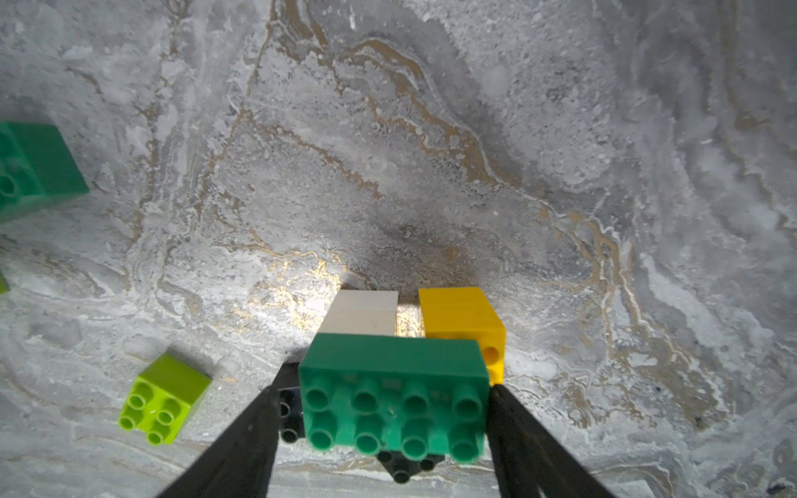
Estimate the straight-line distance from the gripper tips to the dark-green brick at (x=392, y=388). ~0.011 m
